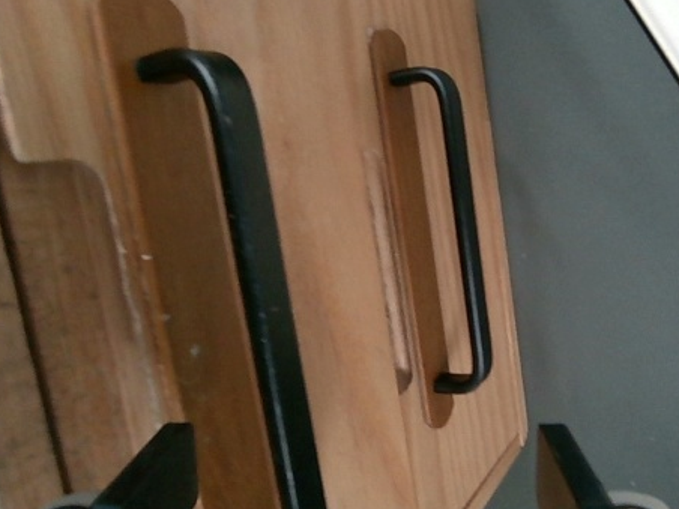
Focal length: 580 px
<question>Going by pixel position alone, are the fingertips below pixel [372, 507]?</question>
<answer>no</answer>
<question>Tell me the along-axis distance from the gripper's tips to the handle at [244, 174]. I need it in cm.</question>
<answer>0.6 cm</answer>
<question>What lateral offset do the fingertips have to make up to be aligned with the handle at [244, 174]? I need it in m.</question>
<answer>0.030 m to the left</answer>
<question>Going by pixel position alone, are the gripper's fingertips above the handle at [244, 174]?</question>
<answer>no</answer>
